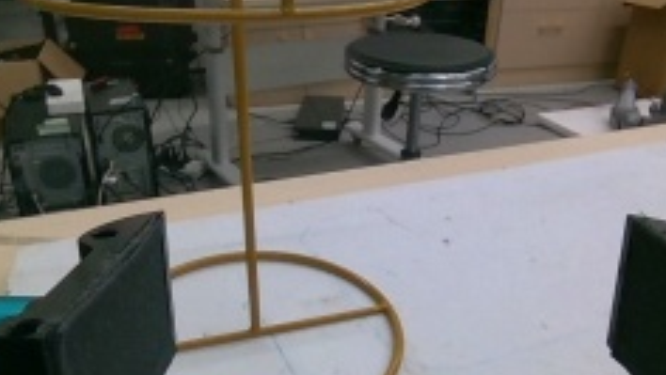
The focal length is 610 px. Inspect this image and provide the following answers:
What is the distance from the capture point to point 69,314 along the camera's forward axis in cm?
6.8

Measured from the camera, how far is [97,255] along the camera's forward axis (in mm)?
85

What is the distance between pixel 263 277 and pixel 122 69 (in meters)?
2.683

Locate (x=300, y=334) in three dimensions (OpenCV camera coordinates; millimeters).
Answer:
(-18, 80, 331)

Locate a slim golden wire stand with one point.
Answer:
[266,305]

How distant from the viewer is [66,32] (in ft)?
8.978

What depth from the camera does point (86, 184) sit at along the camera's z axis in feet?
4.954

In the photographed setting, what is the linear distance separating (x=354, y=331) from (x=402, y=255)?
0.088m

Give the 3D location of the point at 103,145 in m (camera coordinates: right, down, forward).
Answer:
(-0.630, -0.114, 1.684)

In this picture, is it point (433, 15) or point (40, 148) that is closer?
point (40, 148)

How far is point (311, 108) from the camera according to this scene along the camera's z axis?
8.721 ft

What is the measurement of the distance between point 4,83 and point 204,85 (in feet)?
2.888

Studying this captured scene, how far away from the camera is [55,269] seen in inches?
15.26

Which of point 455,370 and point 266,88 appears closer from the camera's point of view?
point 455,370

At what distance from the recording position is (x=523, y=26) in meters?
3.053

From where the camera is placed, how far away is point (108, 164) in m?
1.694

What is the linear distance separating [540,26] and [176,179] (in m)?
2.015

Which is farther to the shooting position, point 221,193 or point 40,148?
point 40,148
